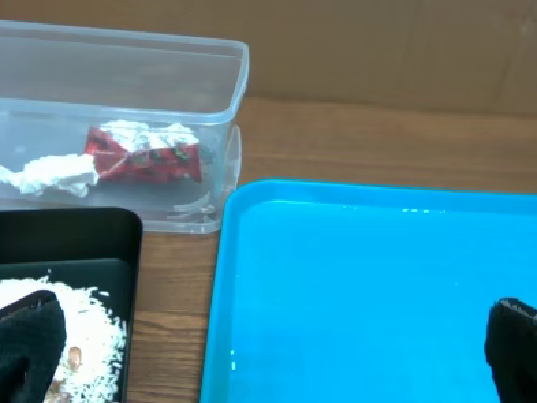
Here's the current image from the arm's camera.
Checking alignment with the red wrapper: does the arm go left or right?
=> left
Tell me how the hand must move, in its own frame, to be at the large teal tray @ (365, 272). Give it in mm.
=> 68 millimetres to the right, 157 millimetres down, 197 millimetres forward
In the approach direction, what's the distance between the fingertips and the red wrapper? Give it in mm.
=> ~244 millimetres
